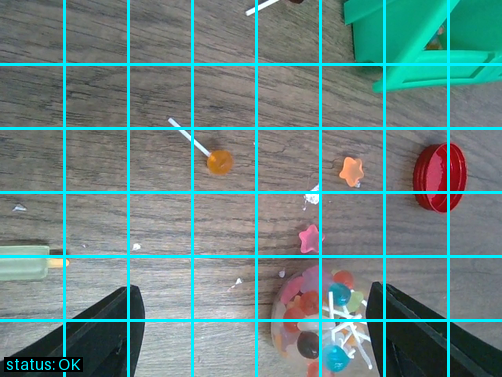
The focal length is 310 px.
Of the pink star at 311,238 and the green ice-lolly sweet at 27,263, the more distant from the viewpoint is the pink star.
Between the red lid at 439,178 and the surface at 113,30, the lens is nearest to the surface at 113,30.
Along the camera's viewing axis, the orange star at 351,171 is 234 mm out.
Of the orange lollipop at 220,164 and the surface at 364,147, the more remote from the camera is the surface at 364,147.
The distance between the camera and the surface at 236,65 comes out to 182 mm.
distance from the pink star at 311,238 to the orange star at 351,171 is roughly 61 mm
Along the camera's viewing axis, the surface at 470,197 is 324 mm out.
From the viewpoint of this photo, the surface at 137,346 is 90 mm away.
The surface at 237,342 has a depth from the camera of 201 mm.
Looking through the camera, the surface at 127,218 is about 161 mm away.
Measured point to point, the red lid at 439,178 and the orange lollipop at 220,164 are 228 mm apart.
